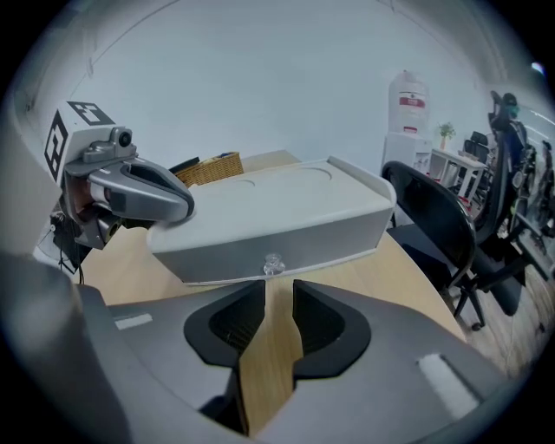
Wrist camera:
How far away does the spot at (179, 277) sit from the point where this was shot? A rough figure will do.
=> 0.13m.
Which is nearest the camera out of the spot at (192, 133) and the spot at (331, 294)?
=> The spot at (331, 294).
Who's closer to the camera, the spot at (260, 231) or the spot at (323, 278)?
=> The spot at (260, 231).
